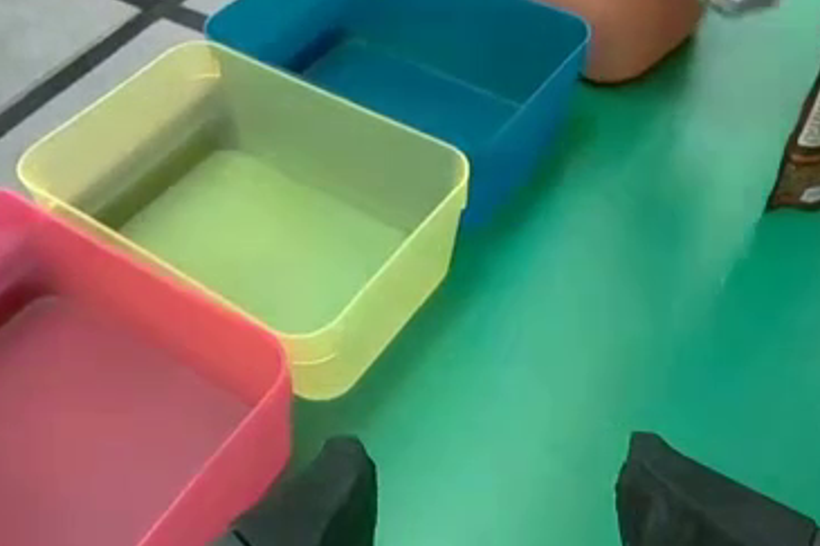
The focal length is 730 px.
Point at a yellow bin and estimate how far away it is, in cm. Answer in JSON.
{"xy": [228, 169], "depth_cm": 42.1}
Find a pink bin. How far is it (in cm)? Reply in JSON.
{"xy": [39, 398], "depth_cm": 33.9}
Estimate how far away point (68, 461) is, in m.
0.321
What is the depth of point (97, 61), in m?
1.832
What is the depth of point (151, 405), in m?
0.336
